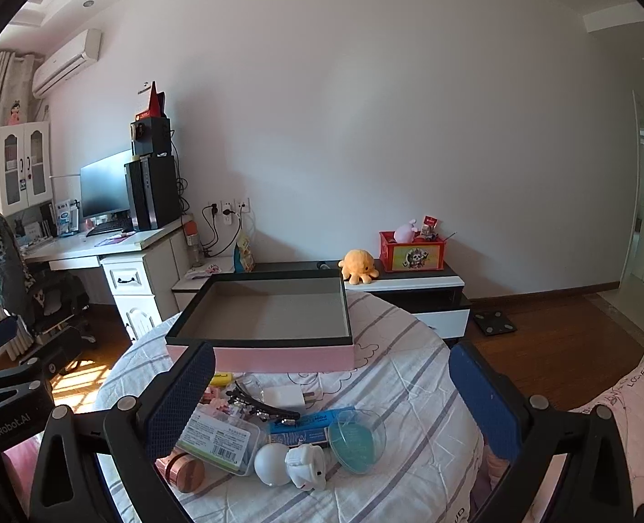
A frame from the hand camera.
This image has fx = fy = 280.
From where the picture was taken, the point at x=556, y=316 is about 148 cm away.
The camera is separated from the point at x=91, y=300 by 181 cm.
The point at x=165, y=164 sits 125 cm from the camera.
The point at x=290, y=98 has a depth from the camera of 130 cm.
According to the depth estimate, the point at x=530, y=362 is 115 cm from the camera.
